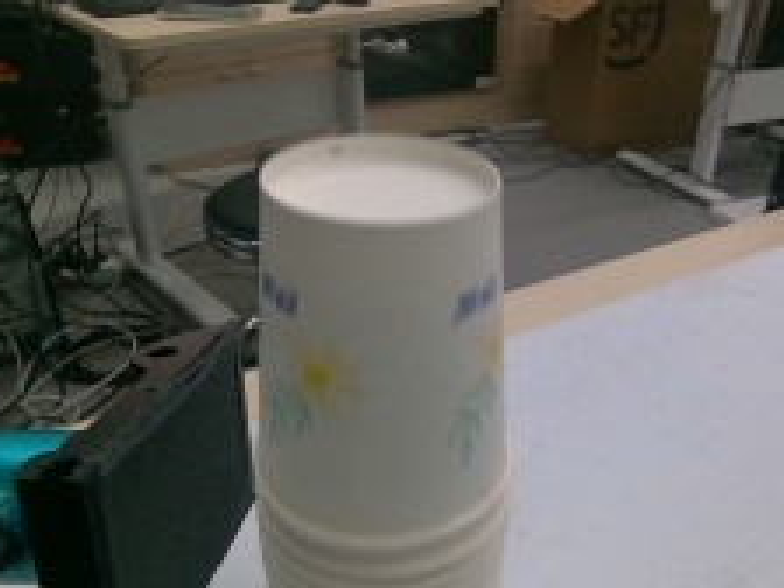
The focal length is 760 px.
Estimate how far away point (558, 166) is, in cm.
260.6
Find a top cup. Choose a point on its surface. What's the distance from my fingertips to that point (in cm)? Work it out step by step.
Where the fingertips would meet: at (527, 413), depth ≈ 11.4 cm
Top cup: at (383, 449), depth ≈ 17.2 cm
Forward = object depth − fingertip depth = 17.2 − 11.4 = 5.8 cm
Right of the fingertips ≈ -2.7 cm
Down from the fingertips ≈ 1.2 cm
Straight-line distance = √(forward² + right² + down²) = √(5.8² + (-2.7)² + 1.2²) = 6.5 cm
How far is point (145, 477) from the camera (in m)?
0.07
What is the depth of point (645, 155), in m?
2.64
